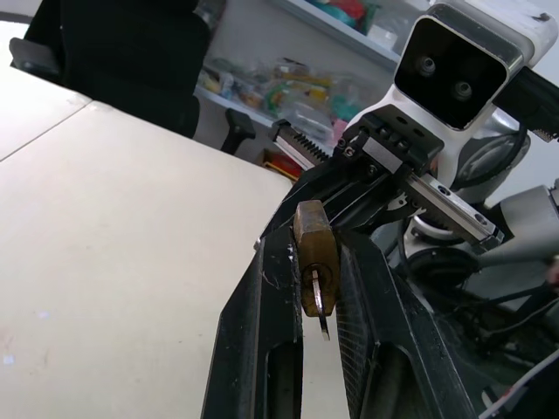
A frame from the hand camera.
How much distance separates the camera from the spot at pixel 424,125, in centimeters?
Around 15.7 centimeters.
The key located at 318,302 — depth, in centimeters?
About 8.3 centimeters from the camera.
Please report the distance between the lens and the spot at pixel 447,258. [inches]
Somewhere near 12.1 inches.
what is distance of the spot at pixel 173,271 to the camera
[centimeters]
Around 31.2 centimeters.
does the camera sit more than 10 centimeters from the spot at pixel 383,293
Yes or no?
no
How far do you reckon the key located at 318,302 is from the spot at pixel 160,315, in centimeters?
Just about 21.5 centimeters.
